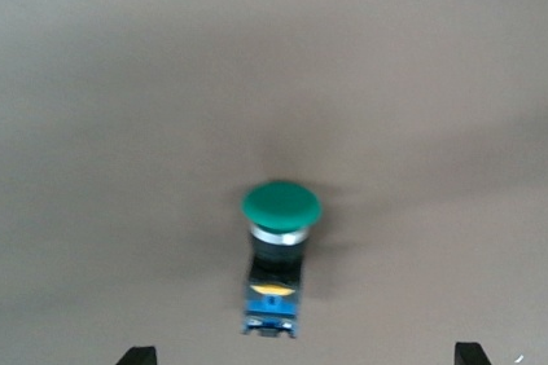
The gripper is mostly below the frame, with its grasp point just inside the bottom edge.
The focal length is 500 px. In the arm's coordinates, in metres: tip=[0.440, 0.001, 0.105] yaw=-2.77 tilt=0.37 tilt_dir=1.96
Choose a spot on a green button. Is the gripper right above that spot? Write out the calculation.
Green button: pixel (277, 206)
Spot straight below the gripper: (317, 209)
Offset right in the image ≈ -0.019 m
Offset up in the image ≈ 0.003 m
Image right, in the arm's axes = (cos(yaw), sin(yaw)) = (cos(-2.77), sin(-2.77)) = (-0.932, -0.363)
Image up, in the arm's axes = (-sin(yaw), cos(yaw)) = (0.363, -0.932)
Move = offset right × image right + offset up × image up = -0.019 × (-0.932, -0.363) + 0.003 × (0.363, -0.932) = (0.019, 0.004) m
New position = tip + move = (0.440, 0.001) + (0.019, 0.004) = (0.459, 0.005) m
Distance to move = √(0.019² + 0.004²) = 0.019 m
Lined up (within 0.02 m)? 0.019 < 0.02, so yes
